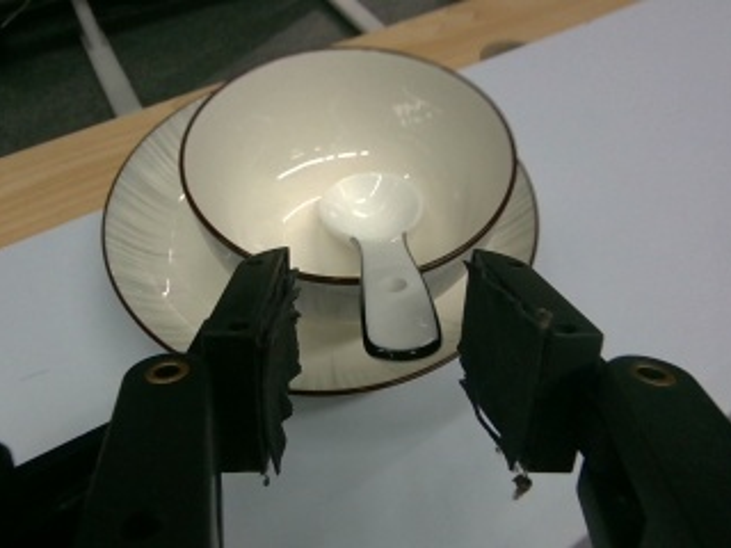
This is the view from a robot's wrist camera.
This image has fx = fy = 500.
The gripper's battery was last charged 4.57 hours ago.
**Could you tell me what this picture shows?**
A dark gripper reaches toward a white spoon resting in a cream bowl with a dark rim, which sits on a matching plate on a table.

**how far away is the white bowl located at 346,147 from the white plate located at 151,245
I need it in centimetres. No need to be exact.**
9

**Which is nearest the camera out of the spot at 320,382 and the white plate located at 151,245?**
spot at 320,382

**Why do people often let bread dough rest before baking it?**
Resting gives the yeast time to make gas, so the dough rises and the bread turns out lighter.

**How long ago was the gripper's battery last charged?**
It was last charged 4.57 hours ago.

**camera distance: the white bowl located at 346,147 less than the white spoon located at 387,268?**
no

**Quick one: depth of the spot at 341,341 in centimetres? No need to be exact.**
18

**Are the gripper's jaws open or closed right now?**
The gripper's jaws are open, with a gap between them.

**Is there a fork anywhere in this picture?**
No, there isn't one.

